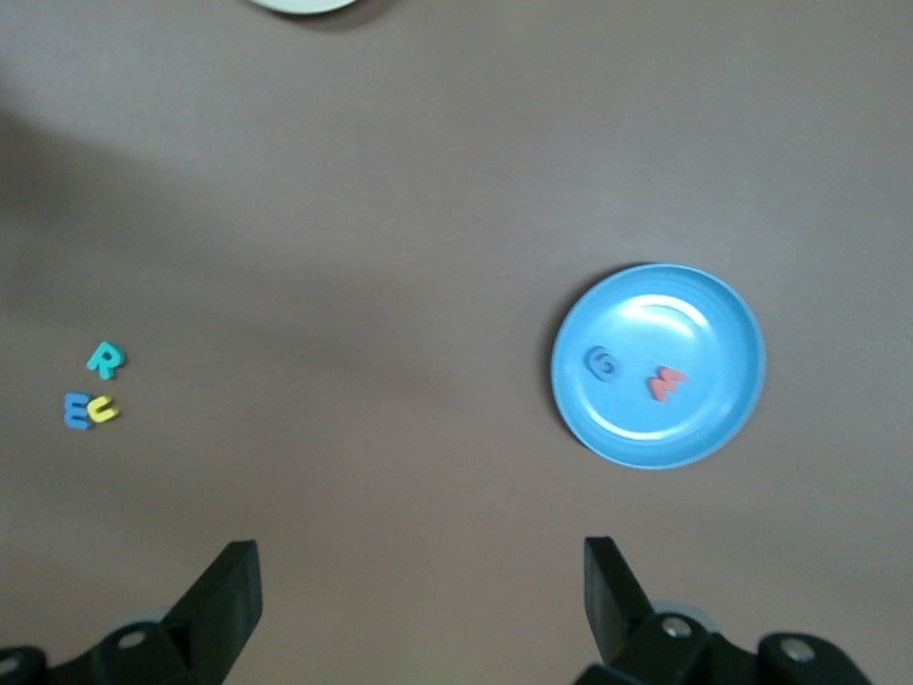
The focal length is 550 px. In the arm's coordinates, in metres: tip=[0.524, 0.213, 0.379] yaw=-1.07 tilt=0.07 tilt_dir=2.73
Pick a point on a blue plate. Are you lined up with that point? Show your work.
Blue plate: at (658, 357)
Where the gripper would land: (467, 343)
Error right in the image ≈ 0.184 m
Error up in the image ≈ -0.014 m
Image right, in the arm's axes = (cos(yaw), sin(yaw)) = (cos(-1.07), sin(-1.07)) = (0.480, -0.877)
Image up, in the arm's axes = (-sin(yaw), cos(yaw)) = (0.877, 0.480)
Move = error right · image right + error up · image up = 0.184 · (0.480, -0.877) + (-0.014) · (0.877, 0.480) = (0.076, -0.168) m
New position = tip + move = (0.524, 0.213) + (0.076, -0.168) = (0.600, 0.045) m
Distance to move = √(0.076² + (-0.168)²) = 0.184 m
Lined up (within 0.02 m)? 0.184 ≥ 0.02, so no
